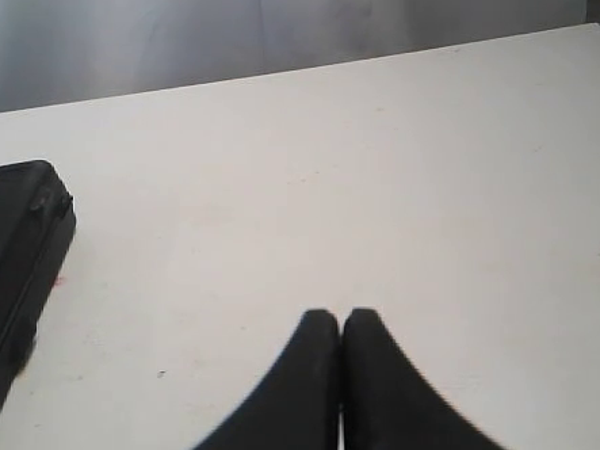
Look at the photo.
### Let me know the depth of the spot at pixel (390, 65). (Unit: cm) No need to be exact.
around 64 centimeters

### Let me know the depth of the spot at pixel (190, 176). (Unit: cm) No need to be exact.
around 53 centimeters

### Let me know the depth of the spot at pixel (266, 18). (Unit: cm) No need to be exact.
around 77 centimeters

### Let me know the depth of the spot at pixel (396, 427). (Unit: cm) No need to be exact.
around 8 centimeters

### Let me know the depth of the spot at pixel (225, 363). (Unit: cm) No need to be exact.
around 36 centimeters

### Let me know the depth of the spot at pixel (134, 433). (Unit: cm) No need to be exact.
around 34 centimeters

